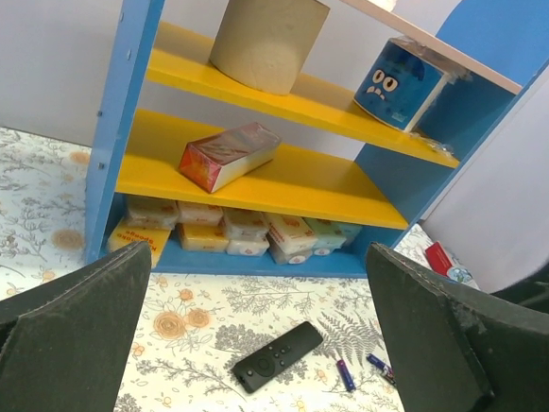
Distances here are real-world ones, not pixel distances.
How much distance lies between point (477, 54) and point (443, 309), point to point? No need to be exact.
Approximately 627 millimetres.

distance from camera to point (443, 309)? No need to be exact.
Point (443, 309) sits about 89 millimetres away.

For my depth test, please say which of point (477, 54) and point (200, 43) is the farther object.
Point (477, 54), I'd say.

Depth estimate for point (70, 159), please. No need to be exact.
I'd estimate 614 millimetres.

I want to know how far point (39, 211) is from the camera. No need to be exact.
Looks like 500 millimetres.

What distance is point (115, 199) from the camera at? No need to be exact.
I'd estimate 548 millimetres.

